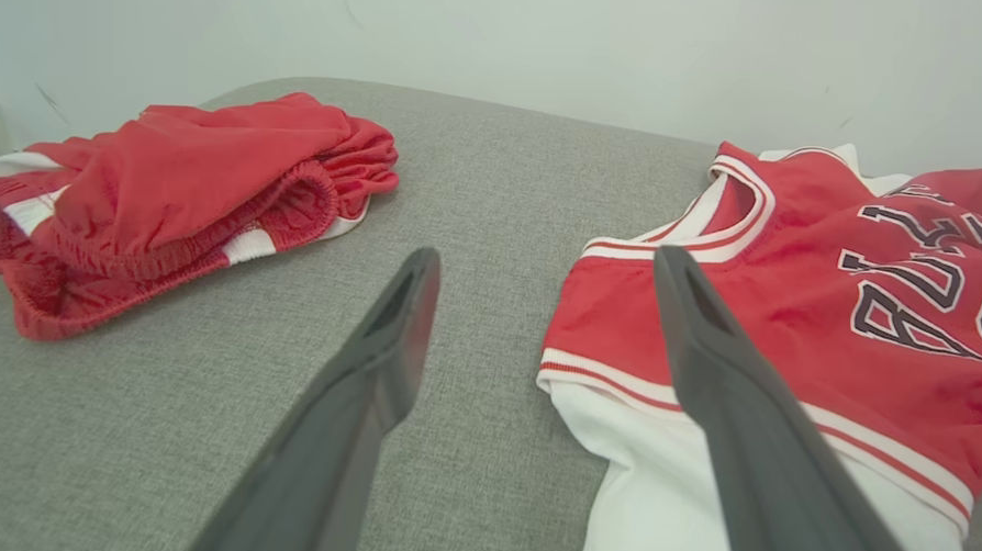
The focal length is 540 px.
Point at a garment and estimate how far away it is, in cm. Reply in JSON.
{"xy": [102, 217], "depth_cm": 19.9}
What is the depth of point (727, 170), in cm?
34.6
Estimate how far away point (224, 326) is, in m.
0.228
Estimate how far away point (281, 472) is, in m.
0.064
